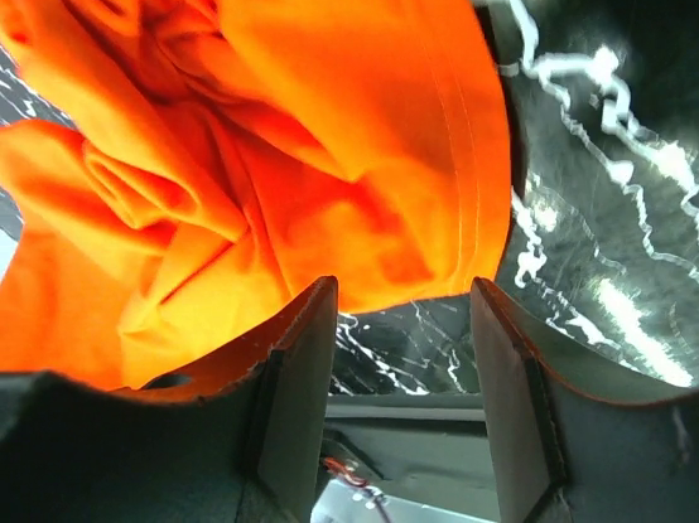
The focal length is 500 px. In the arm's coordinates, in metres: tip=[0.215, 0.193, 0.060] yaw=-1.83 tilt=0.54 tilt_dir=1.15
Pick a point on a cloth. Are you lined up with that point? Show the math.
Cloth: pixel (211, 211)
Where the gripper would land: (447, 231)
Offset right in the image ≈ -0.077 m
Offset up in the image ≈ 0.000 m
Image right, in the arm's axes = (cos(yaw), sin(yaw)) = (cos(-1.83), sin(-1.83)) = (-0.256, -0.967)
Image up, in the arm's axes = (-sin(yaw), cos(yaw)) = (0.967, -0.256)
Move = offset right × image right + offset up × image up = -0.077 × (-0.256, -0.967) + 0.000 × (0.967, -0.256) = (0.020, 0.074) m
Goal = tip + move = (0.215, 0.193) + (0.020, 0.074) = (0.235, 0.267) m
Distance to move = √(0.020² + 0.074²) = 0.077 m
Lined up (within 0.02 m)? 0.077 ≥ 0.02, so no
